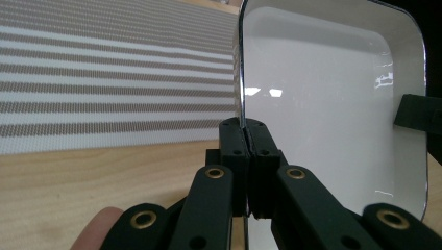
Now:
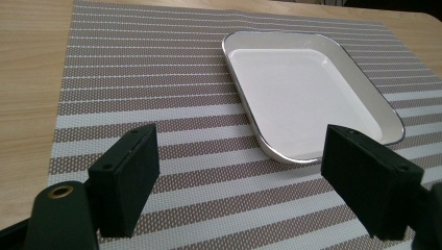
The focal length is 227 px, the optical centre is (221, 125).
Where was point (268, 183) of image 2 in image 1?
[111, 84]
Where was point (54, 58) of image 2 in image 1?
out of view
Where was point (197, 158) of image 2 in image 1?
[56, 61]
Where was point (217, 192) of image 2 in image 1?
[65, 81]
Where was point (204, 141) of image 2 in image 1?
[67, 53]
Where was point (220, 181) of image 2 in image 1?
[70, 76]
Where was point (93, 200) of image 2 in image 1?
on the gripper
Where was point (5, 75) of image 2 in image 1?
out of view
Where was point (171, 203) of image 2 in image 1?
[20, 80]
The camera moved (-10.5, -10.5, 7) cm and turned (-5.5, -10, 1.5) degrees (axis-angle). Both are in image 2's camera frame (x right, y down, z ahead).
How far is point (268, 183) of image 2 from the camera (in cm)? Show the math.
In image 1: (111, 84)
Lens distortion: small
Without the rotation = (111, 84) rotated by (5.5, 10, -1.5) degrees = (154, 67)
Parallax in y = 67 - 183 = -116 px
Pixels from centre = 67 - 125 = -58 px
Depth = (focal length * move down - pixels from centre * move ahead) / parallax = (227 * (-10.5) - (-58) * 7) / (-116) = (-2383.5 - (-406)) / (-116) = -1977.5 / (-116) = 17.0 cm
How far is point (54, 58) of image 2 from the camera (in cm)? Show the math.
In image 1: out of view, so can't triangulate
Depth: about 18.8 cm
